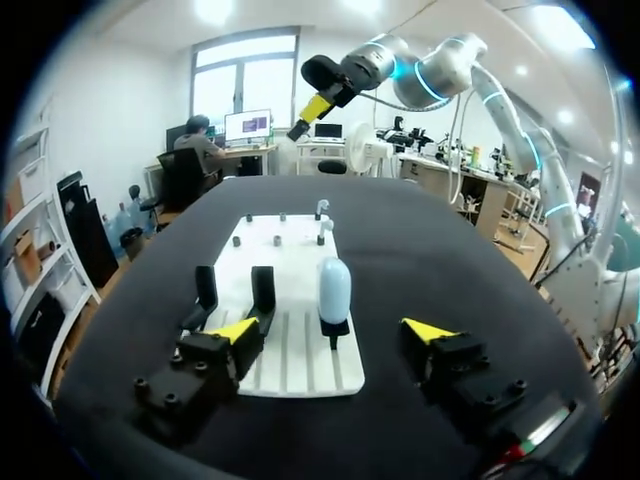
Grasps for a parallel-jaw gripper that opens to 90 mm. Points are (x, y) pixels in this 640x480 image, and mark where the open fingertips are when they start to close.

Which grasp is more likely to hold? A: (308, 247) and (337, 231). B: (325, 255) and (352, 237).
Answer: A

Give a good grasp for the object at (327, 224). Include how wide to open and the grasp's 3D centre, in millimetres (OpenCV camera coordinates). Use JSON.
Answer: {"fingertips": [[313, 235], [334, 242]], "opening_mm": 35, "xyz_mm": [-8, -8, 298]}

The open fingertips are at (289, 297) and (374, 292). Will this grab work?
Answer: Yes

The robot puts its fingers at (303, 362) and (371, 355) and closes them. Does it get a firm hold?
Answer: No

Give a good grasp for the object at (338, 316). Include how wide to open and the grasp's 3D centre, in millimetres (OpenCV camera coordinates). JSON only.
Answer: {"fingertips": [[305, 306], [363, 305]], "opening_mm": 44, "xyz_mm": [4, 46, 153]}

